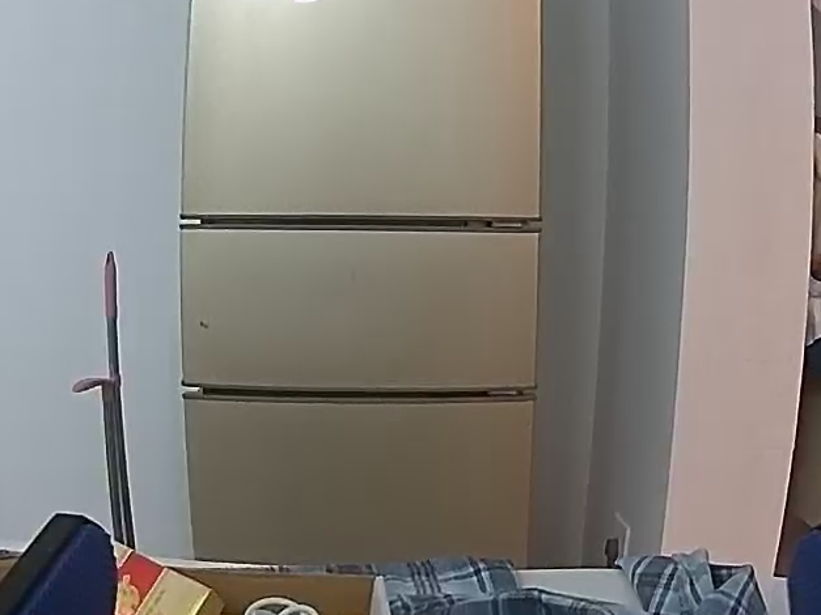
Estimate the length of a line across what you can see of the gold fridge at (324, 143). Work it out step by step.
Physical size ≈ 51.9 cm
Endpoints: (185, 143), (538, 143)
Size in the image = 538 - 185 = 353 px
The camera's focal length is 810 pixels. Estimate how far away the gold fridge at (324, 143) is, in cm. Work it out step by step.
Depth = focal length * physical size / size in the image = 810 * 51.9 / 353 = 119.1 cm
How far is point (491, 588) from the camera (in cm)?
50.7
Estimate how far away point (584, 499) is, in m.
1.78
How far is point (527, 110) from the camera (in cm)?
116.0
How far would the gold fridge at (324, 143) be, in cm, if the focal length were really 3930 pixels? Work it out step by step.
Depth = focal length * physical size / size in the image = 3930 * 51.9 / 353 = 577.8 cm
